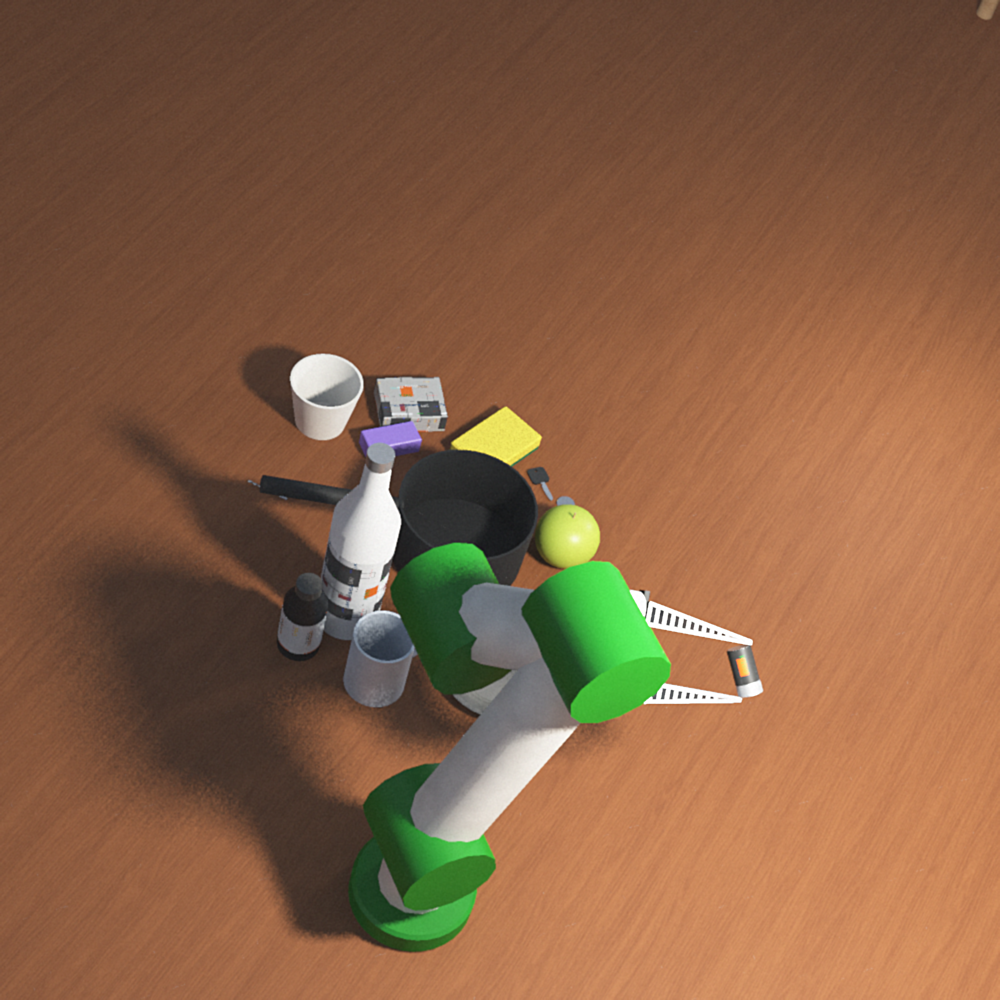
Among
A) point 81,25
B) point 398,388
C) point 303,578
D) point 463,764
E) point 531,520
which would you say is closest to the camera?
point 463,764

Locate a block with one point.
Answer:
(394, 436)

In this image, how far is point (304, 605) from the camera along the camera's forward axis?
2.251 m

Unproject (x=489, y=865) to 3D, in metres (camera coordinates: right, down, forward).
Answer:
(-0.011, 0.374, 2.038)

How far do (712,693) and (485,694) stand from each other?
375 mm

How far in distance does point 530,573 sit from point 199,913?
615 millimetres

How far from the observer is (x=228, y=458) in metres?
2.491

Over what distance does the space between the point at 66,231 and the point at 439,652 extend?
1044mm

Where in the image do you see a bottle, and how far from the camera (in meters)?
[302, 619], 2.257 meters

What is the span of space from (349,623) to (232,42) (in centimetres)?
108.8

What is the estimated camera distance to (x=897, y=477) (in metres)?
2.683

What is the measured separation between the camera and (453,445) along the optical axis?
254.3cm

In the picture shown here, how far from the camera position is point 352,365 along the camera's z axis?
252.3 centimetres

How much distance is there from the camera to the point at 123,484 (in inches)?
95.87

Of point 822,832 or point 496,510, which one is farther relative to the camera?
point 496,510

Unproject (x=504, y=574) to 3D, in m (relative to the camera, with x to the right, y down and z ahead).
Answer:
(0.005, 0.090, 2.395)

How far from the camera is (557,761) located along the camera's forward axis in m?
2.301

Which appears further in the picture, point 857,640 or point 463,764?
point 857,640

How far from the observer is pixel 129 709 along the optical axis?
223.9 cm
